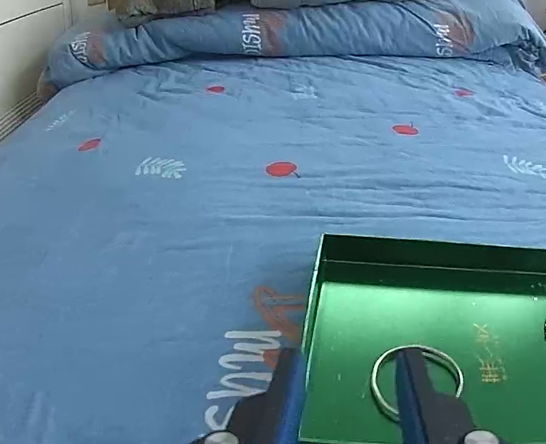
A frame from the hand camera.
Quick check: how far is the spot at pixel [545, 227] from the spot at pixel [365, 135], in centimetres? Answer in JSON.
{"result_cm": 33}
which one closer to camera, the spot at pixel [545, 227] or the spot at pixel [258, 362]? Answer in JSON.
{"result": "spot at pixel [258, 362]"}
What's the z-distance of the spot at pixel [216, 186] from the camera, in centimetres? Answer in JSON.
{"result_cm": 57}
